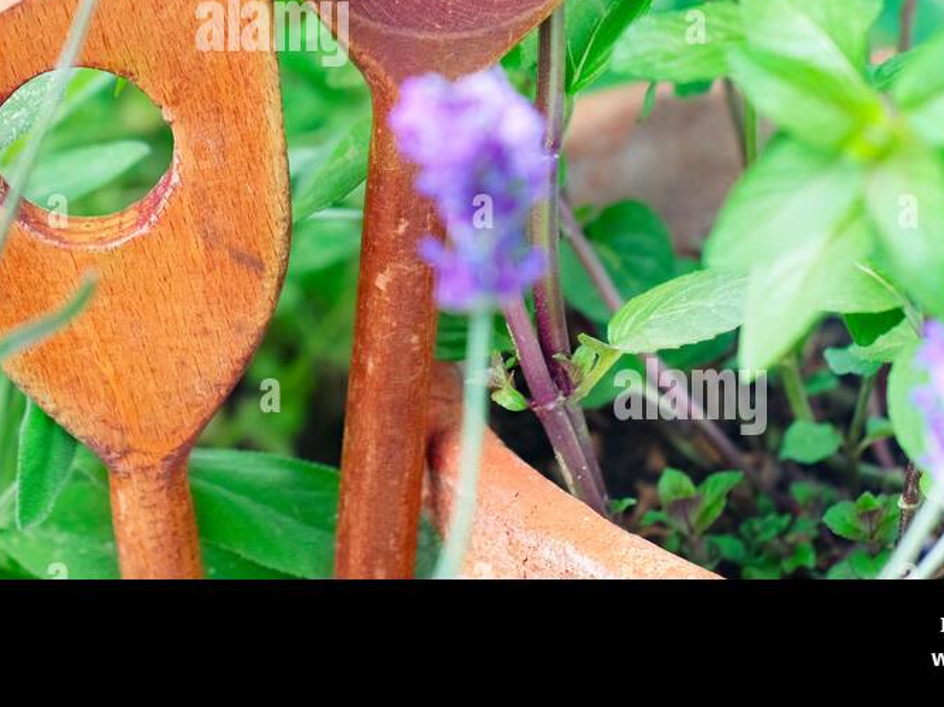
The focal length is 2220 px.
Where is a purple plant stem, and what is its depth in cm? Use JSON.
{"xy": [549, 201], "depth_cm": 29.2}
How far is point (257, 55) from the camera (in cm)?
27.2
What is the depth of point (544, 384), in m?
0.295
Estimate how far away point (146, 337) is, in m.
0.282
